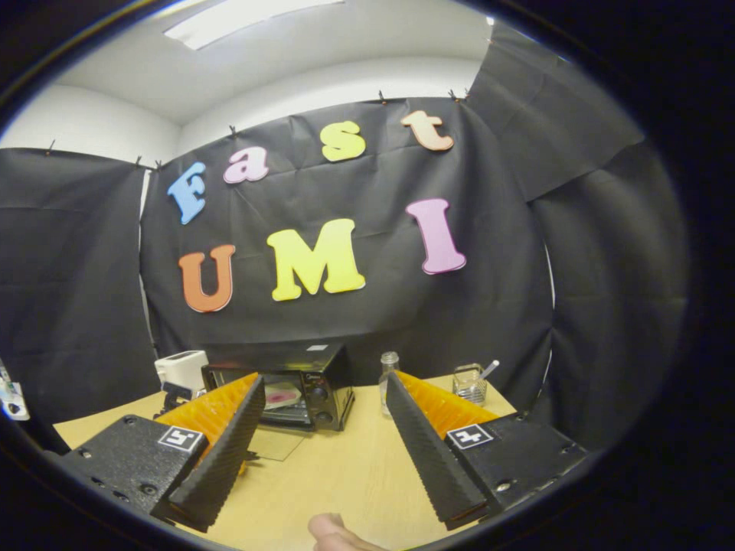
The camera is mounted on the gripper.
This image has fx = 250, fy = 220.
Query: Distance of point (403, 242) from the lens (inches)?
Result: 34.2 inches
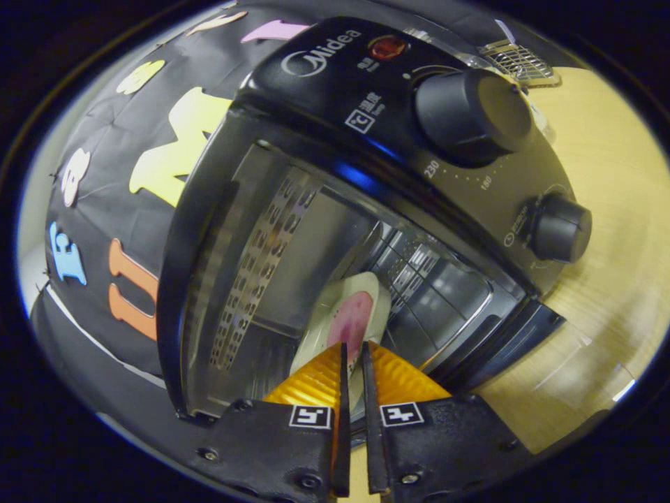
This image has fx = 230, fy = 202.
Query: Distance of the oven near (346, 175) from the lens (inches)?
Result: 2.5 inches
